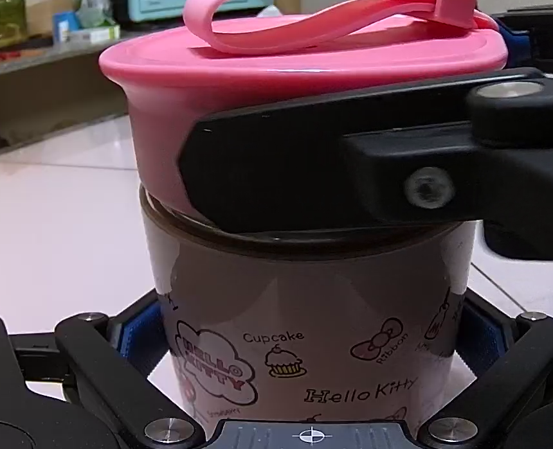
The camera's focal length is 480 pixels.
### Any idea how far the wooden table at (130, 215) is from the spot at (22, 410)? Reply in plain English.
I can't tell, because I don't see any wooden table.

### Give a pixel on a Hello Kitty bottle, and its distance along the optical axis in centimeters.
(310, 304), 8.1 centimeters

